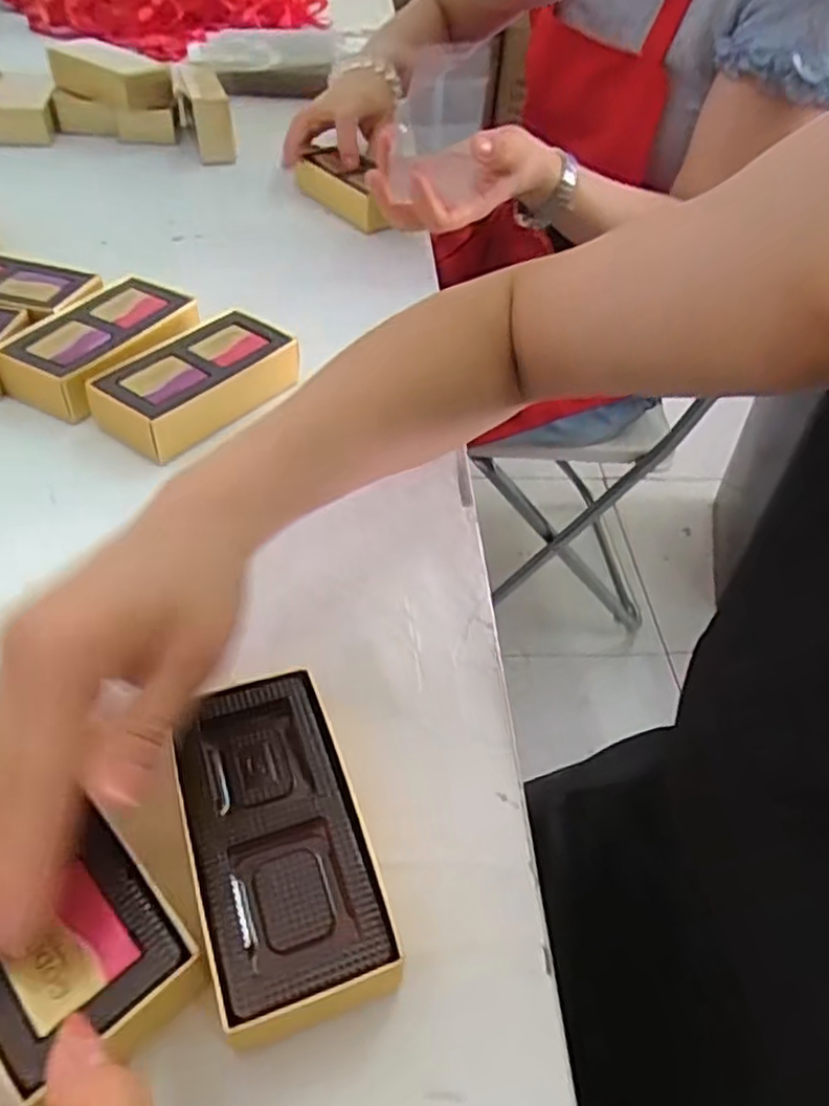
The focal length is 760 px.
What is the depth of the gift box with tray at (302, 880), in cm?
26.6
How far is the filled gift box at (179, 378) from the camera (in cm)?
45.4
